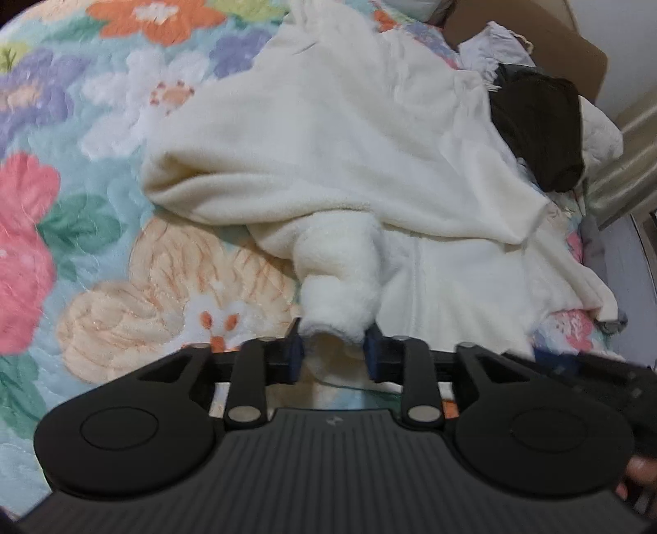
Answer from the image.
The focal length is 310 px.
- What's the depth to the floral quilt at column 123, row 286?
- 5.7 in.
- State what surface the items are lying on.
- They are lying on a quilted cover with a colourful floral pattern.
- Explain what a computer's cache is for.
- A cache keeps frequently used data close at hand so that it can be fetched more quickly.
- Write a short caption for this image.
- Gripper handling a cream fleece garment
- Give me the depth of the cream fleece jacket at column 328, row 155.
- 8.8 in.
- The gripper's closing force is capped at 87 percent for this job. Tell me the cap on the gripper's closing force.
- The closing force is capped at 87 percent.
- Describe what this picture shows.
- A black gripper reaches toward a cream fleecy garment spread over a floral quilt, with a dark garment and other fabrics lying behind it.
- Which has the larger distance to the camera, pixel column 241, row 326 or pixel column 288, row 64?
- Pixel column 288, row 64.
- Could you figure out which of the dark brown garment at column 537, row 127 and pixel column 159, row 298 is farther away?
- The dark brown garment at column 537, row 127.
